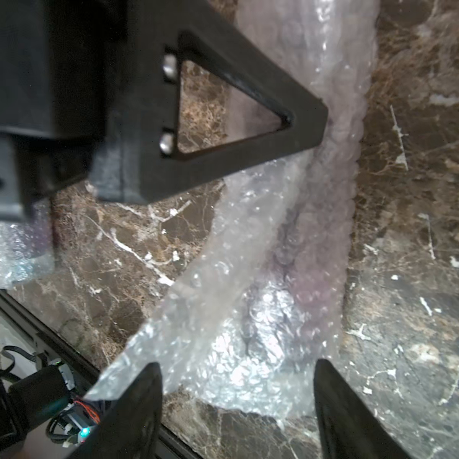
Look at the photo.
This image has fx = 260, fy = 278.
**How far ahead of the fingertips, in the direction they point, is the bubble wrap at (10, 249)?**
0.21 metres.

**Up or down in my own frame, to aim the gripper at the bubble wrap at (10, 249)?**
Down.

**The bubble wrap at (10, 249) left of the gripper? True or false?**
True.

